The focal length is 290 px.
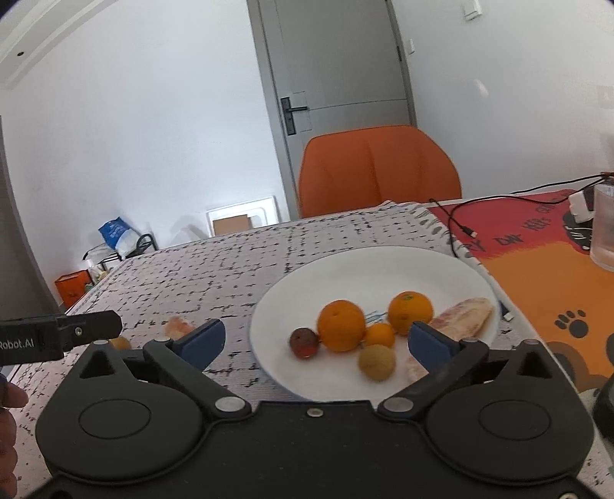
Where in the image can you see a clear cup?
(604, 230)

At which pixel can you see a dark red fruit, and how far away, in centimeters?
(304, 342), 21.6 centimeters

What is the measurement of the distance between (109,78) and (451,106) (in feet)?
7.10

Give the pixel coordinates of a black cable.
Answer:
[463, 228]

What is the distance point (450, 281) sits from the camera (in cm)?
24.9

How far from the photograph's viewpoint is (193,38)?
1304 millimetres

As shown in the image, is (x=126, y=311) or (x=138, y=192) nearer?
(x=126, y=311)

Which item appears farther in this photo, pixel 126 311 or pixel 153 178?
pixel 153 178

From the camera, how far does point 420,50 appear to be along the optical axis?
1.19 metres

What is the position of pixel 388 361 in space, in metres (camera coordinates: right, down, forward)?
(0.051, 0.076, 0.186)

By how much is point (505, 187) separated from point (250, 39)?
159.1 cm

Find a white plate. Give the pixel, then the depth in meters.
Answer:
(367, 268), 0.305 meters

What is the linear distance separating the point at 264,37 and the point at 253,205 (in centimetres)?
108.5

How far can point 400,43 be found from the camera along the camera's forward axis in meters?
1.36

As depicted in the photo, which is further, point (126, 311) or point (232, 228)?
point (232, 228)

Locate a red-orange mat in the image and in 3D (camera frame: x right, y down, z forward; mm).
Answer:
[544, 253], at (317, 0, 302)

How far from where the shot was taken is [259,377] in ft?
0.72

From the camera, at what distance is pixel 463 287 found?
0.23m

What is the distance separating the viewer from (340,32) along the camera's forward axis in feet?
4.42

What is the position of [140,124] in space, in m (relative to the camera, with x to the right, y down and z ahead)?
(-1.172, -0.860, 1.516)

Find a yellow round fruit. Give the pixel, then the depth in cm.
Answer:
[377,362], 18.6 cm

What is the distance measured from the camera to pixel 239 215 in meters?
1.77

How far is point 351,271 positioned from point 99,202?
87.77 inches
